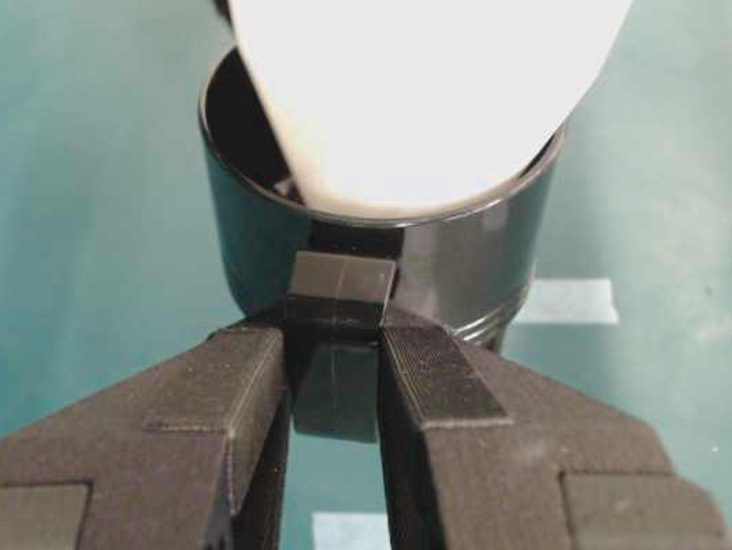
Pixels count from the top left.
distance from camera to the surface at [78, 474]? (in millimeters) 81mm.
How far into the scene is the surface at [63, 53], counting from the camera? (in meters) 0.417m.
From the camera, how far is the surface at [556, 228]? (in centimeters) 34.2cm.
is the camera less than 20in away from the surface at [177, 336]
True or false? True.
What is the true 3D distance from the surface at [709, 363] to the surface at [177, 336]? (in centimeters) 19.0cm.
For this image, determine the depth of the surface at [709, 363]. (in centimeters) 30.7cm.
